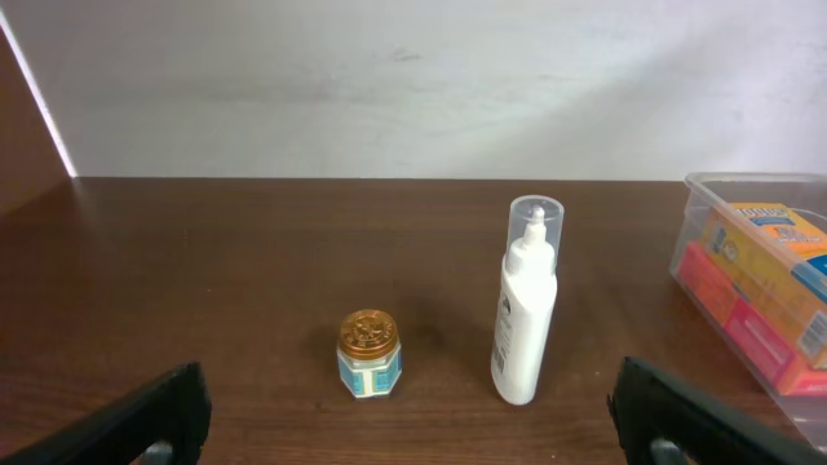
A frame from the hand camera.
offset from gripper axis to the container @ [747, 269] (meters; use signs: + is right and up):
0.252, -0.091
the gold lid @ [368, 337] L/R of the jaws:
left
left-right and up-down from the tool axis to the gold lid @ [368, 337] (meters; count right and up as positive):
-0.030, -0.109
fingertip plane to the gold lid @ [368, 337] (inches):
5.7
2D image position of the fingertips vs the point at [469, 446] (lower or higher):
higher
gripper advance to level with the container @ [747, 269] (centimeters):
20.1
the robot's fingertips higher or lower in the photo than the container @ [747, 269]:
lower
